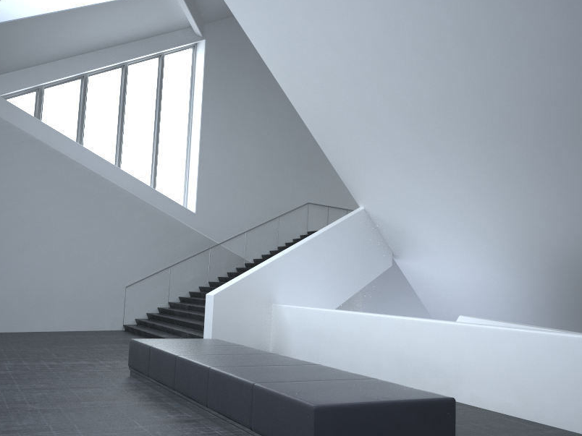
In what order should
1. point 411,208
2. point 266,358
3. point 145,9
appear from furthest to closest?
point 145,9 → point 411,208 → point 266,358

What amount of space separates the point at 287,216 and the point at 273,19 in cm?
1165

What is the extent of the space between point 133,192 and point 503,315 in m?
11.0

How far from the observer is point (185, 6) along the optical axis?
18948 mm

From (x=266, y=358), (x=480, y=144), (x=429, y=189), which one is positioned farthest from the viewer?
(x=429, y=189)

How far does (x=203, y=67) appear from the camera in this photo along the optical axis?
21288mm

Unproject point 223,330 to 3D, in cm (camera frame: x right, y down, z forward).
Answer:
(-138, 230, 1306)

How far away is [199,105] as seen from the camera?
21.2 metres

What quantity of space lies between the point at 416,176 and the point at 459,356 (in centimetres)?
528

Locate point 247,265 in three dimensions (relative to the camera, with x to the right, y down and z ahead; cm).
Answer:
(-150, 163, 2198)

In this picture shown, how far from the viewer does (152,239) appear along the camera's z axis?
19.6 metres

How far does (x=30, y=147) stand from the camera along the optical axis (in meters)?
17.1

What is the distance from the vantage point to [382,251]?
18.3 metres

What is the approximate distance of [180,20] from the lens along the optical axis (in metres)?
20.2

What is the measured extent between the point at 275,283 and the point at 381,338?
4.25 m

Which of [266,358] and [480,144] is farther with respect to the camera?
[480,144]

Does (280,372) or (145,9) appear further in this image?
(145,9)

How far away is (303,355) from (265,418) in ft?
23.3

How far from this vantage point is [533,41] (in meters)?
7.91

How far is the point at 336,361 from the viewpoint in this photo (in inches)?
465

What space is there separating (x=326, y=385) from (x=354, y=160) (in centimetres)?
971

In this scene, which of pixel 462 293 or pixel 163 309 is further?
pixel 163 309

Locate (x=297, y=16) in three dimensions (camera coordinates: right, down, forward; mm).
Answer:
(127, -3735, 11830)
